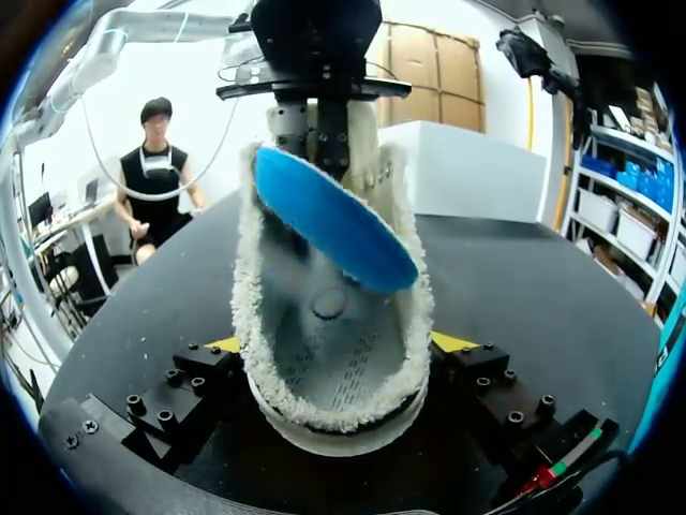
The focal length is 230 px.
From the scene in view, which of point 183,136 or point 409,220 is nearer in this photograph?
point 409,220

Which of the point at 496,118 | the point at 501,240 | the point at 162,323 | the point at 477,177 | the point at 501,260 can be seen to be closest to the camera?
the point at 162,323

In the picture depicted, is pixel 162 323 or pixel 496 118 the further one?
pixel 496 118

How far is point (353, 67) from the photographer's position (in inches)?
4.38

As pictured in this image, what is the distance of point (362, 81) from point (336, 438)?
184mm

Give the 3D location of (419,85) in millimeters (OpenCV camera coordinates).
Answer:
(492, -1081, 1094)

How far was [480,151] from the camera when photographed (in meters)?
0.28

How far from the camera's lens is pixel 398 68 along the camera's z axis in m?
1.04

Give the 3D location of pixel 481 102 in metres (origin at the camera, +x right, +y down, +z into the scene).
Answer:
(0.999, -1.092, 1.126)

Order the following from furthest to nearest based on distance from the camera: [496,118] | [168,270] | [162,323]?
[496,118]
[168,270]
[162,323]

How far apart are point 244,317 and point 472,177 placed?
0.36 m

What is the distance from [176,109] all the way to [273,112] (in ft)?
6.21

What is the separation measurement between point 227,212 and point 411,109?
1.33 metres

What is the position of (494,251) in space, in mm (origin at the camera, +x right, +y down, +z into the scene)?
(178, -4, 224)

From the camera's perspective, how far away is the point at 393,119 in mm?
1205

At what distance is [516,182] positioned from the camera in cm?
30.3

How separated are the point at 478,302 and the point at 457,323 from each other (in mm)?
35

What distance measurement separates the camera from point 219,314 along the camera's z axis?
5.31 inches

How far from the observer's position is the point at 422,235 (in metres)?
0.26

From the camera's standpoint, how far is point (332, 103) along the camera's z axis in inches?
4.90

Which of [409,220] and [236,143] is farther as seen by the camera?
[236,143]

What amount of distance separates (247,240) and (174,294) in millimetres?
124

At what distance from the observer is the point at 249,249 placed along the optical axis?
0.290 feet
